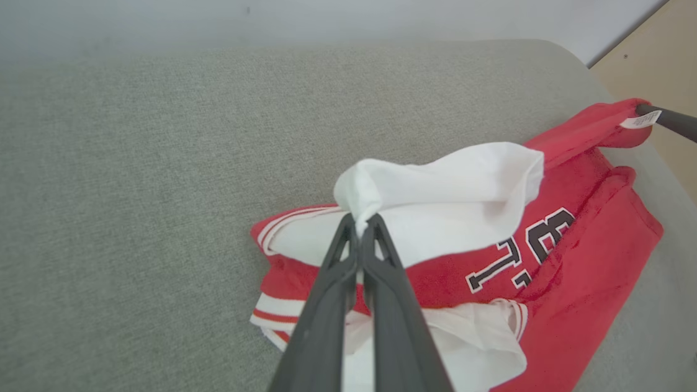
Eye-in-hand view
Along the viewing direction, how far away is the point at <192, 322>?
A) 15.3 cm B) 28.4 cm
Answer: A
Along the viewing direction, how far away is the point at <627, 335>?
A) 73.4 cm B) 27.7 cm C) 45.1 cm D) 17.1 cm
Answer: B
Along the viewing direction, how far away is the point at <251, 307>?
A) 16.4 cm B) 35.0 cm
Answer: A
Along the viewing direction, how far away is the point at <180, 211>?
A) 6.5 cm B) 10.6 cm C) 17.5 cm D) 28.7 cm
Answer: C
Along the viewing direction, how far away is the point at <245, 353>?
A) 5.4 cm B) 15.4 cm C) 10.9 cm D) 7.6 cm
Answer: B
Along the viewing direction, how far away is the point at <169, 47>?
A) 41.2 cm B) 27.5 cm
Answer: A
